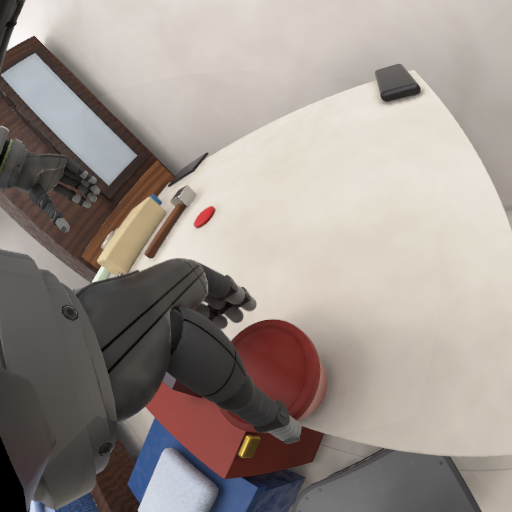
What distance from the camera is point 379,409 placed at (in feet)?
0.393

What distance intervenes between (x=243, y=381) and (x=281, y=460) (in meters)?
0.669

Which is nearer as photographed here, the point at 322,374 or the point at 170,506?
the point at 322,374

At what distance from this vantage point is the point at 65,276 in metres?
2.042

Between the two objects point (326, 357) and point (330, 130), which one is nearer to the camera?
point (326, 357)

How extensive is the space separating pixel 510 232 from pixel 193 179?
2.943ft

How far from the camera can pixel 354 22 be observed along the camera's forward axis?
1.369 feet

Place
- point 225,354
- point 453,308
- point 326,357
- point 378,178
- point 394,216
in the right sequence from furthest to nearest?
point 378,178
point 394,216
point 326,357
point 453,308
point 225,354

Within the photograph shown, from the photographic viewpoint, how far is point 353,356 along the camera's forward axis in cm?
15.7

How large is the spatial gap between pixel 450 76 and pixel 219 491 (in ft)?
4.670

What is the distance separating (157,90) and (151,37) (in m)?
0.279

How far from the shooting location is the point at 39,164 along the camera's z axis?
0.629ft

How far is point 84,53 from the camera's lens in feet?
2.226

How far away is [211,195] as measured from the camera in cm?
57.7

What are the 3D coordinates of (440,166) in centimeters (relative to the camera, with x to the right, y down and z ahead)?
(21.0, -10.2, 19.8)

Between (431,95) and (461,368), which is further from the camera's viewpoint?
(431,95)

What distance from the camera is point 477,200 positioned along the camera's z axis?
149mm

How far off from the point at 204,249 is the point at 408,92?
1.636 feet

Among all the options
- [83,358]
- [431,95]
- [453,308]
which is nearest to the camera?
[83,358]

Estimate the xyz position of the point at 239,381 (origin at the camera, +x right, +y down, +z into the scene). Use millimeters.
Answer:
(-6, 47, 80)

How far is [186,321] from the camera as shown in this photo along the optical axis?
7.3 cm

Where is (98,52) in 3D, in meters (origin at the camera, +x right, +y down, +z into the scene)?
(-0.797, -1.030, 0.679)

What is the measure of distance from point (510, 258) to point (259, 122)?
0.979 metres
